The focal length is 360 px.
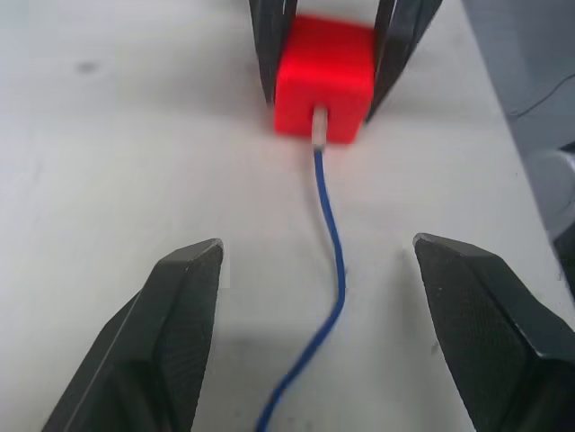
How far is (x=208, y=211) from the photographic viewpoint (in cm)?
11.2

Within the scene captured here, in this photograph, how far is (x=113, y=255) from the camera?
0.102m

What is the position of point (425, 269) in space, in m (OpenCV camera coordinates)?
(0.038, 0.015, 0.096)

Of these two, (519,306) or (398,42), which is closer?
(519,306)

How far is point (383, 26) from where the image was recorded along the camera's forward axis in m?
0.107

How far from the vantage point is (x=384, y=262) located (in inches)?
4.27

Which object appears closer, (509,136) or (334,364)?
(334,364)

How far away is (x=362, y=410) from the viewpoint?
3.53 inches

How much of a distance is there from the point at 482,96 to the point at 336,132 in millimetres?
75

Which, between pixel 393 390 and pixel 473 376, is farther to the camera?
pixel 393 390

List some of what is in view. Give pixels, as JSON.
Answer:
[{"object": "blue lace", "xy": [340, 272]}]

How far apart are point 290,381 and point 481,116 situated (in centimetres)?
12.5

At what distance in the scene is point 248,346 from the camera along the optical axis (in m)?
0.094

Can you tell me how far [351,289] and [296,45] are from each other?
7.6 cm

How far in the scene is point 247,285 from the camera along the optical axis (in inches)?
4.02

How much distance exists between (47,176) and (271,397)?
9.7 centimetres

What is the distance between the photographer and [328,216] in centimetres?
11.3

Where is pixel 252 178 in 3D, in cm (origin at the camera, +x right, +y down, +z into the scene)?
(-1.2, -1.2, 11.9)
